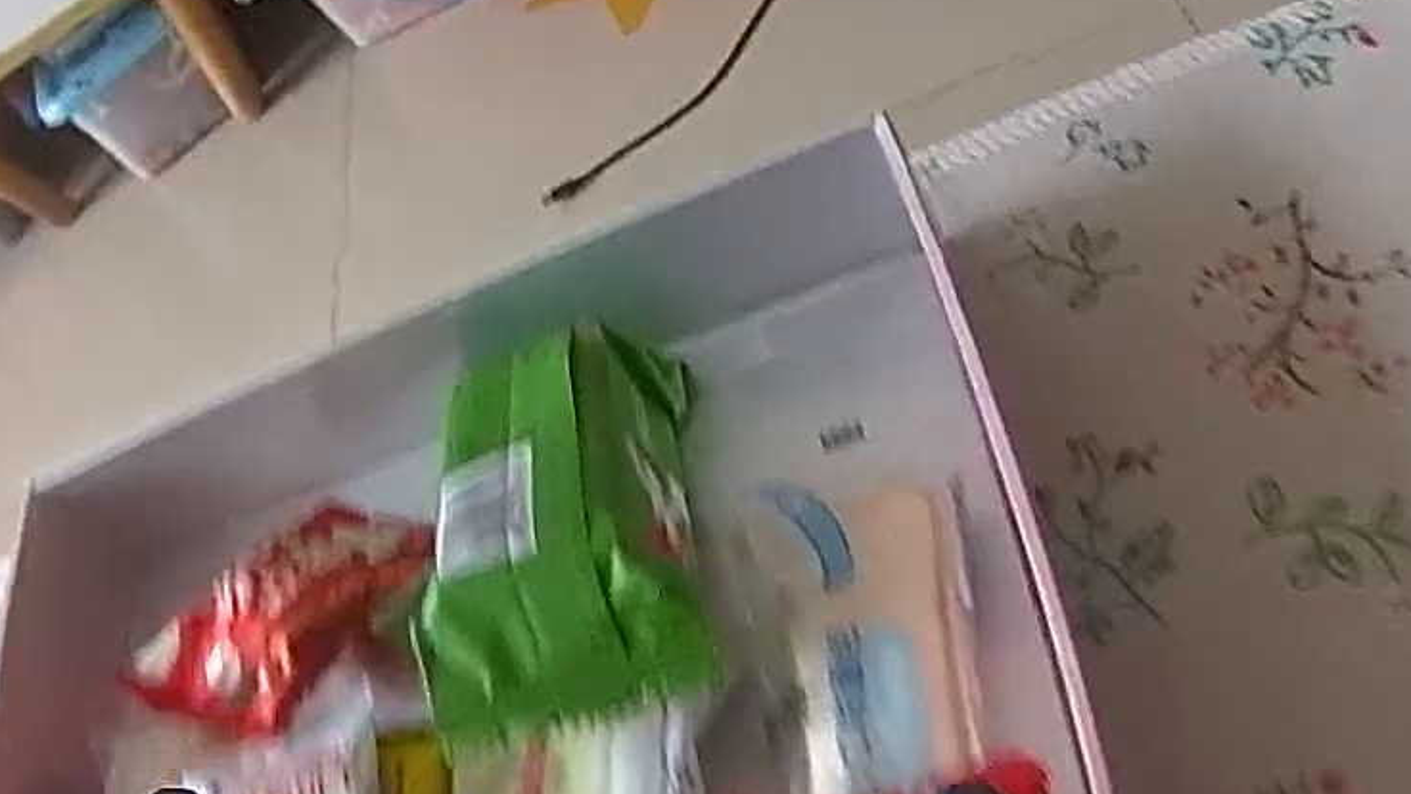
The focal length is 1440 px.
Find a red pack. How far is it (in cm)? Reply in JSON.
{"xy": [229, 662], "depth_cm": 31.8}
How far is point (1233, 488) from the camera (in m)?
0.26
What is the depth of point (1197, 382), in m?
0.27
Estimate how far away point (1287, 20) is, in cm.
30.7
